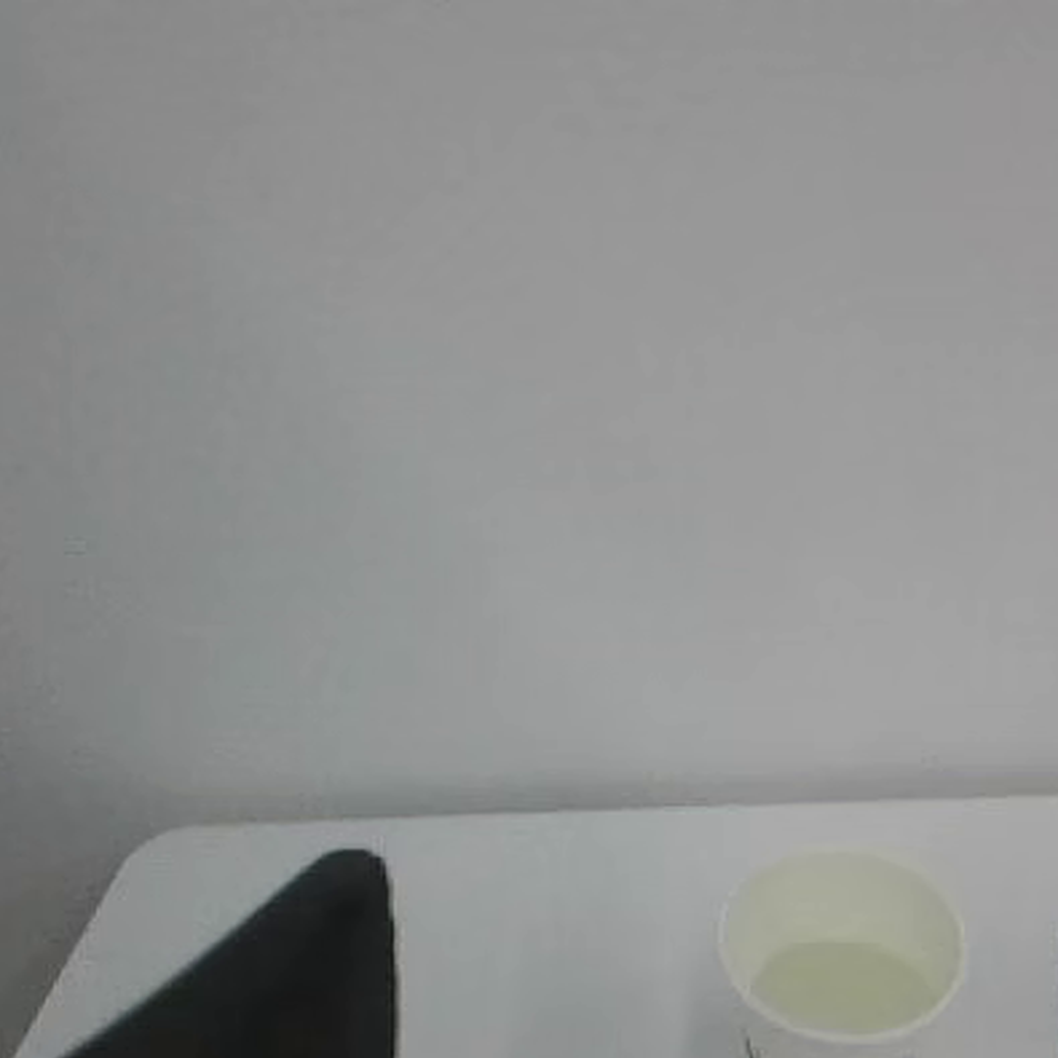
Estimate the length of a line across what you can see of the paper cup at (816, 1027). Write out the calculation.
Real size ≈ 6.4 cm
Opposite edges: (743, 1027), (938, 1027)
Size in pixels = 938 - 743 = 195 px
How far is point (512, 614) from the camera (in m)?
0.634
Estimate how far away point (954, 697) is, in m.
0.662
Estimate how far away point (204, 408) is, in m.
0.568
